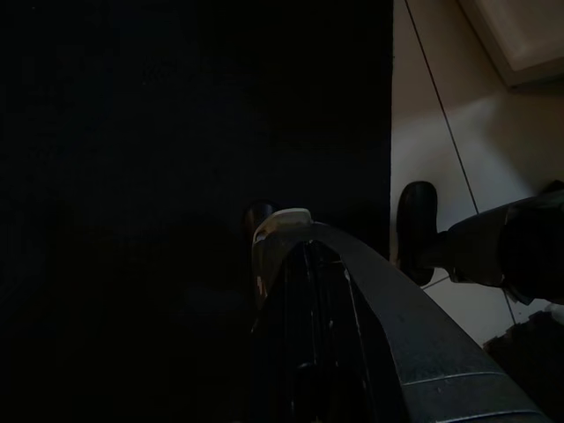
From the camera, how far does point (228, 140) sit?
0.59m

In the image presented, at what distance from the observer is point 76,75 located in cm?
53.9

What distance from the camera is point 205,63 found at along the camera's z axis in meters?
0.57

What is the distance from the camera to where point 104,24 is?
21.35 inches

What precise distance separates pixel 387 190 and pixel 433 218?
0.09m

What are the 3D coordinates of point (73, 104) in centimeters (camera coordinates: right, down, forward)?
(-32.1, -15.5, 54.1)

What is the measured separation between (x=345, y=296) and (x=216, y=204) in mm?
520

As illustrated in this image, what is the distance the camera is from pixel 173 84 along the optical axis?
0.57 m

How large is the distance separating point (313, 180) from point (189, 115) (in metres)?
0.23

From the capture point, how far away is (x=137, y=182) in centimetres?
56.2

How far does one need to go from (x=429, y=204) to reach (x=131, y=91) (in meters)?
0.53

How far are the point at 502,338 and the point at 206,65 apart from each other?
0.76 metres

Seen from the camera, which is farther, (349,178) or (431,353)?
(349,178)

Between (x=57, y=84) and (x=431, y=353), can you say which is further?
(x=57, y=84)

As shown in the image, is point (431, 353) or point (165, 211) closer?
point (431, 353)

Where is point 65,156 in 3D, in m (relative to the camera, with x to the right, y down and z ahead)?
(-0.334, -0.076, 0.541)

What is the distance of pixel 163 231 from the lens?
22.49 inches

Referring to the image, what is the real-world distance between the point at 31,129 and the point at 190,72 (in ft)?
0.83

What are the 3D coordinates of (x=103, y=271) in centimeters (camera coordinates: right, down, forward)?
(-28.4, 10.2, 55.6)

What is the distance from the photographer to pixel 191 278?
1.909 ft

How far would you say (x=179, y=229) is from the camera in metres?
0.58
